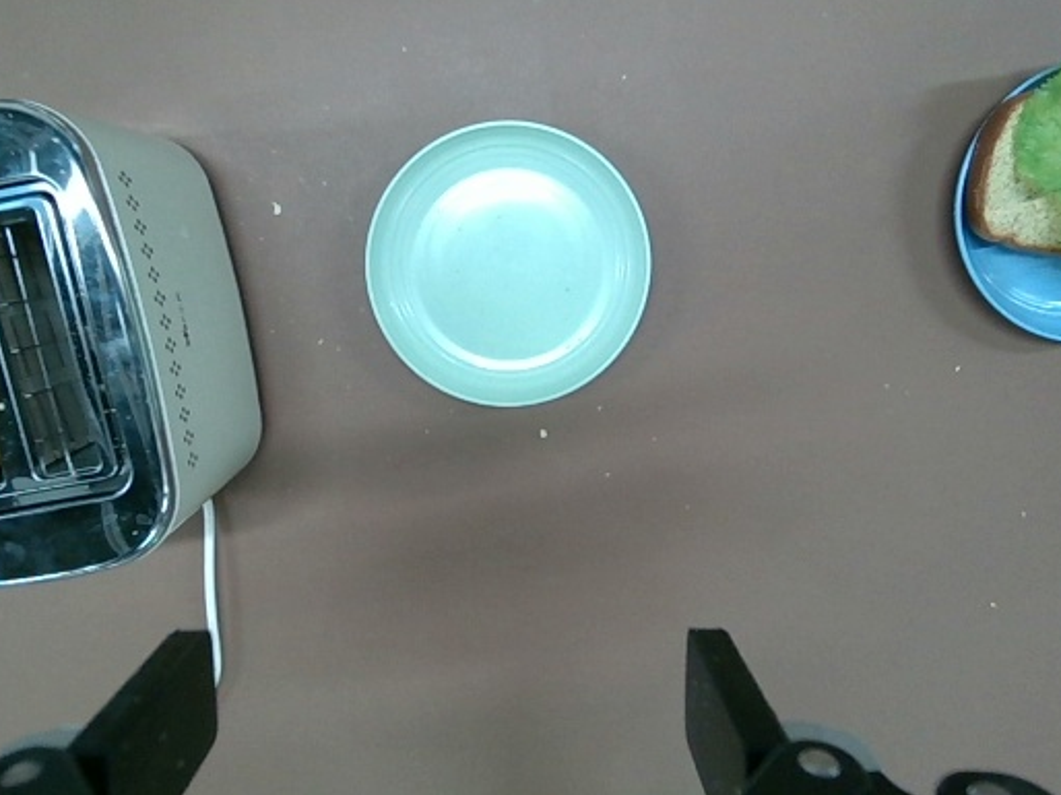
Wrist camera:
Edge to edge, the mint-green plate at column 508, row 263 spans 20 cm.
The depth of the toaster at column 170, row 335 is 44 cm.
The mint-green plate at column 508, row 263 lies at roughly 58 cm from the camera.
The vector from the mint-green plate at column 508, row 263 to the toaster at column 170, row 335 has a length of 24 cm.
